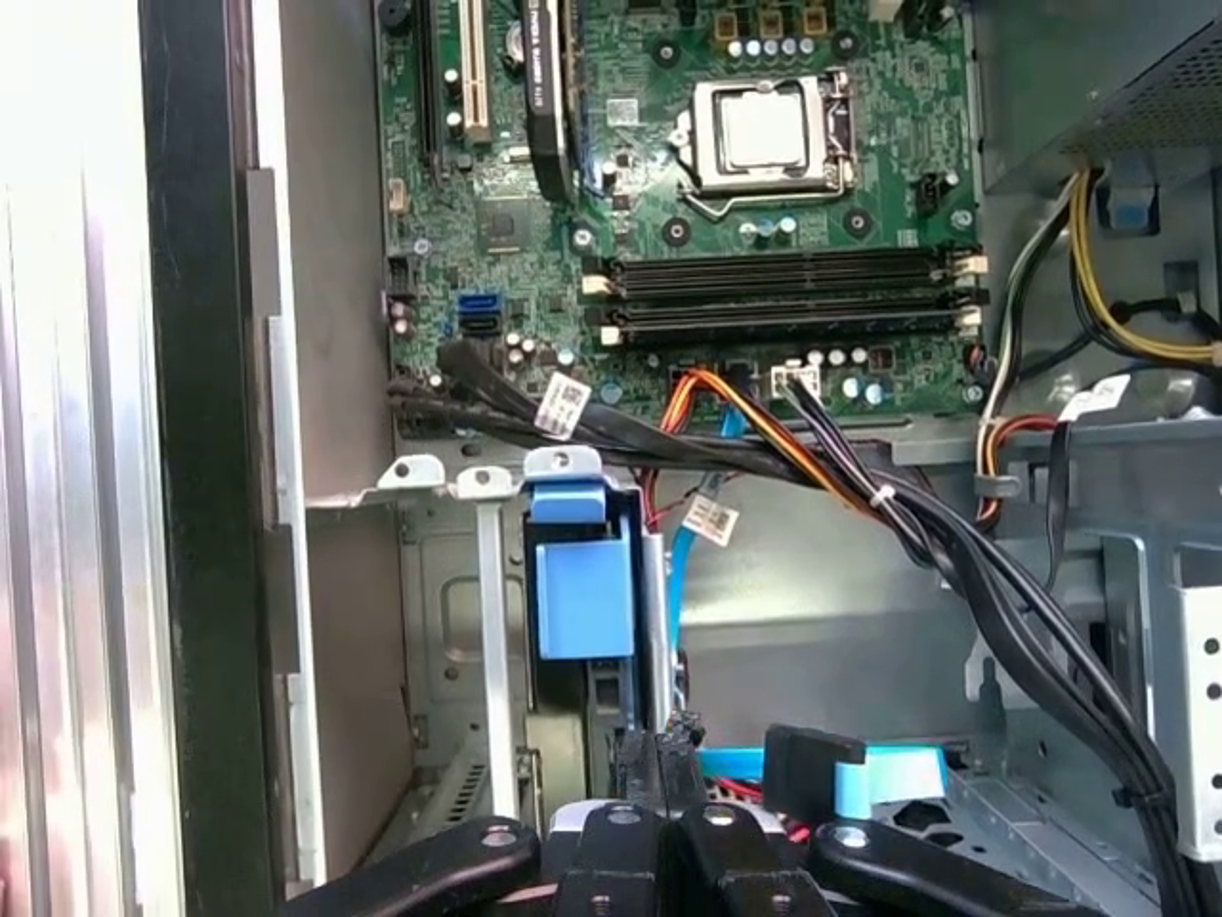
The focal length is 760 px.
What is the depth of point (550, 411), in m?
0.243
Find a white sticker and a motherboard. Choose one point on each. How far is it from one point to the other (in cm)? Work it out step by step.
White sticker: at (566, 396), depth ≈ 23.9 cm
Motherboard: at (642, 190), depth ≈ 31.3 cm
Gap across the image ≈ 9.6 cm
Depth gap = 31.3 − 23.9 = 7.4 cm
Distance = √(gap across the image² + depth gap²) = √(9.6² + 7.4²) = 12.1 cm
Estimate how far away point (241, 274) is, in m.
0.155
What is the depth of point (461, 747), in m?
0.322
